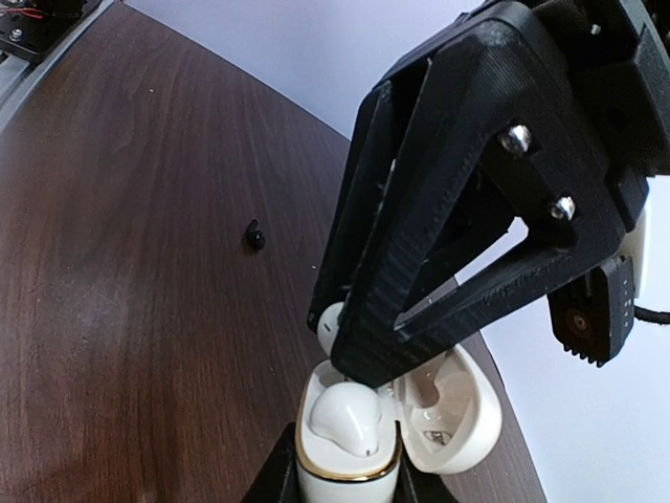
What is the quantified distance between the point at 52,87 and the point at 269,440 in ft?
1.025

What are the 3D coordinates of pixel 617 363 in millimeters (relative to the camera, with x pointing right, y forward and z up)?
(463, 447, -190)

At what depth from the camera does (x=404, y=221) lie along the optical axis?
0.221ft

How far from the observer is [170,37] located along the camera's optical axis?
39.4 cm

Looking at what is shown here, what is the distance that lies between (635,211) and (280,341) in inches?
9.13

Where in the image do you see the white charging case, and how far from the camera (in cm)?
(345,461), 6.7 cm

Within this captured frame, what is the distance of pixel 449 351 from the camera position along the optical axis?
0.259ft

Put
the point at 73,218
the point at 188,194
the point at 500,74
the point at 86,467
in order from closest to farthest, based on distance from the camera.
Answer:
the point at 500,74 → the point at 86,467 → the point at 73,218 → the point at 188,194

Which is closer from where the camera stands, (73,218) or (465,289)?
(465,289)

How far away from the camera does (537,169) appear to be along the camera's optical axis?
6.5 cm

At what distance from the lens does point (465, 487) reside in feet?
0.981

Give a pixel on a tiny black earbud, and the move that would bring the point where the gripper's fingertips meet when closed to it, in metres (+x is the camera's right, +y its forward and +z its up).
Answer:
[254, 237], offset (-0.072, 0.196, 0.064)

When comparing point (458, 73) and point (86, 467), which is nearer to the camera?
point (458, 73)

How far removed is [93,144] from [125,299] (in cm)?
12.8

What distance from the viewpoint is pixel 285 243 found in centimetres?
32.6

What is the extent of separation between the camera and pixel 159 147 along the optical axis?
0.883ft

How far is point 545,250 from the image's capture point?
0.077m

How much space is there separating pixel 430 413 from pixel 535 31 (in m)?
0.086

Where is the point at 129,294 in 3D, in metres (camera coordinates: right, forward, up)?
(-0.122, 0.181, -0.026)
